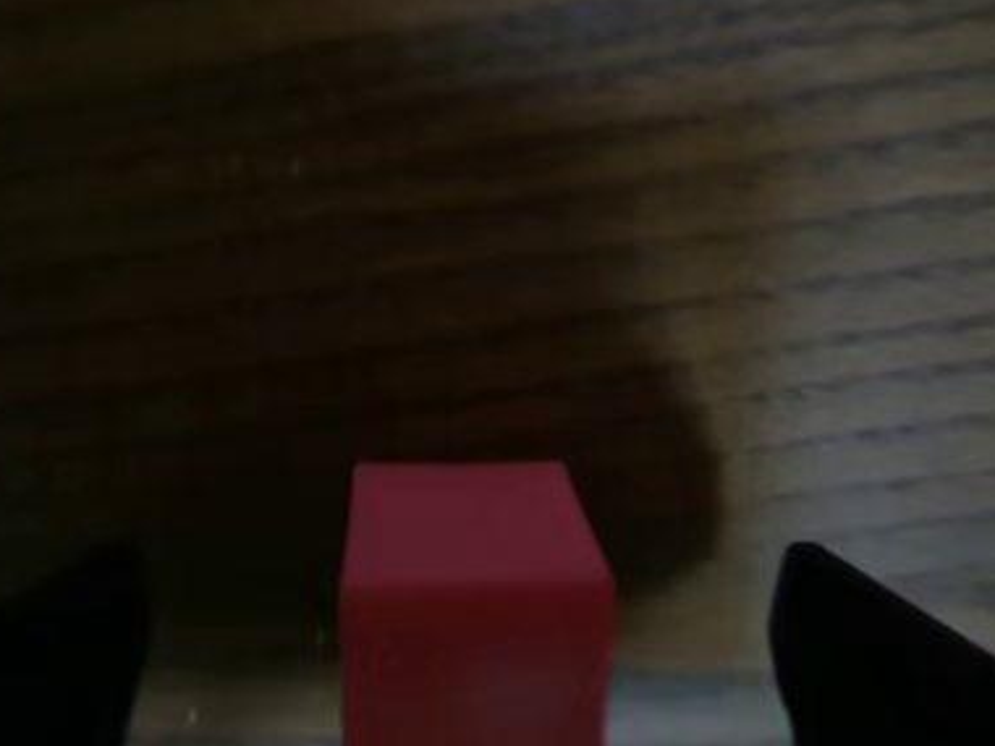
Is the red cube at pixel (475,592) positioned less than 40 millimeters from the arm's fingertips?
Yes.

